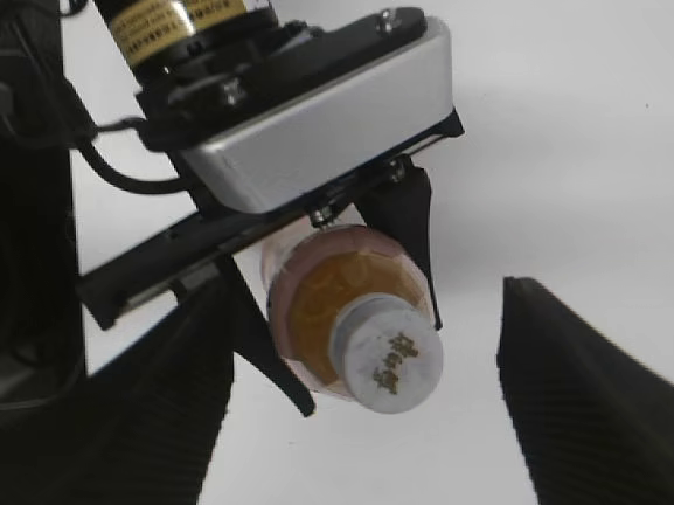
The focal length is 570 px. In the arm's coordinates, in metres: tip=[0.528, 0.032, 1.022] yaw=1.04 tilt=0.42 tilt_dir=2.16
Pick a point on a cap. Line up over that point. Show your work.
Cap: at (386, 367)
Going straight down, the gripper lands at: (320, 262)
Error right in the image ≈ 0.012 m
Error up in the image ≈ -0.023 m
Image right, in the arm's axes = (cos(yaw), sin(yaw)) = (cos(1.04), sin(1.04)) = (0.506, 0.862)
Image up, in the arm's axes = (-sin(yaw), cos(yaw)) = (-0.862, 0.506)
Move = error right · image right + error up · image up = 0.012 · (0.506, 0.862) + (-0.023) · (-0.862, 0.506) = (0.026, -0.001) m
New position = tip + move = (0.528, 0.032) + (0.026, -0.001) = (0.554, 0.031) m
Length of the move = √(0.026² + (-0.001)²) = 0.026 m
Lined up before the move (within 0.02 m)? 0.026 ≥ 0.02, so no
